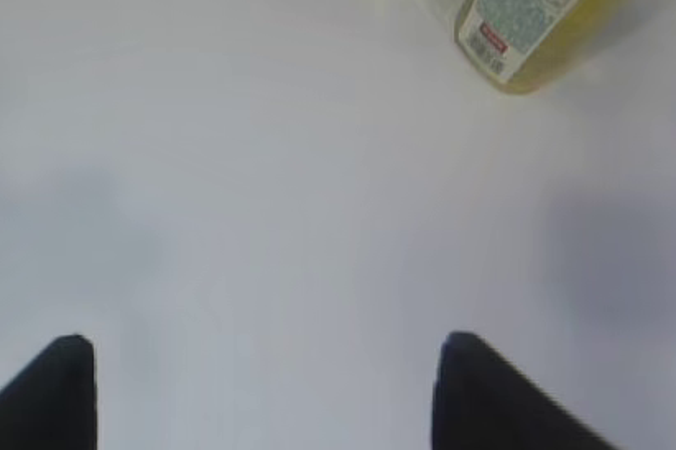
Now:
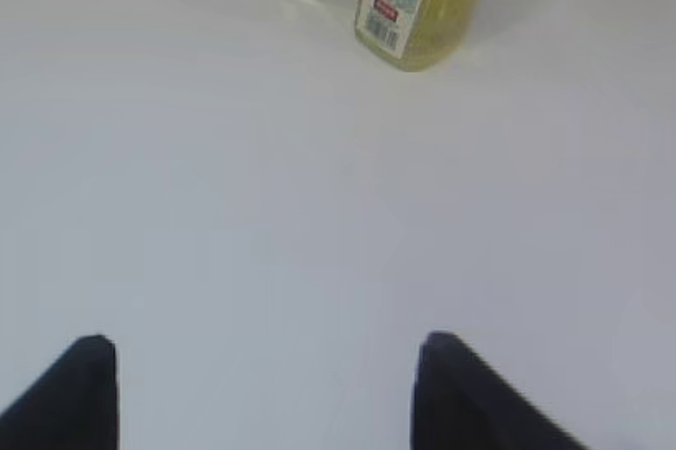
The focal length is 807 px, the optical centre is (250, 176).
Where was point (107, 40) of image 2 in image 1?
[171, 44]
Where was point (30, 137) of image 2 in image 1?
[89, 178]
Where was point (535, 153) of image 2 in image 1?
[643, 214]
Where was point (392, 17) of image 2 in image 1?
[499, 48]
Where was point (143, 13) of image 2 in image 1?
[212, 5]
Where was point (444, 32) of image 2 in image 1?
[561, 62]
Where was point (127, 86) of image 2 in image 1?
[191, 110]
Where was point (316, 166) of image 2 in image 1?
[392, 225]
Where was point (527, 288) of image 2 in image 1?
[603, 389]
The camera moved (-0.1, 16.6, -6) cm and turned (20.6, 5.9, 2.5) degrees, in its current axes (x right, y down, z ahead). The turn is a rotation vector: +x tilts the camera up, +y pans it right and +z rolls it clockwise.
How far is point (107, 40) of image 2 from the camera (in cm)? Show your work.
Match in image 1: (171, 44)
Lens distortion: small
Corrected for the turn = (171, 44) rotated by (-20.6, -5.9, -2.5) degrees = (85, 343)
Parallax in y = 343 - 40 = 303 px
Pixels from centre = 343 - 176 = 167 px
Depth = (focal length * move down - pixels from centre * move ahead) / parallax = (807 * 16.6 - 167 * (-6)) / 303 = (13396.2 - (-1002)) / 303 = 14398.2 / 303 = 47.5 cm
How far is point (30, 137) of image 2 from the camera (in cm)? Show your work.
Match in image 1: (89, 178)
Lens distortion: small
Corrected for the turn = (89, 178) rotated by (-20.6, -5.9, -2.5) degrees = (-8, 496)
Parallax in y = 496 - 137 = 359 px
Pixels from centre = 496 - 176 = 320 px
Depth = (focal length * move down - pixels from centre * move ahead) / parallax = (807 * 16.6 - 320 * (-6)) / 359 = (13396.2 - (-1920)) / 359 = 15316.2 / 359 = 42.7 cm
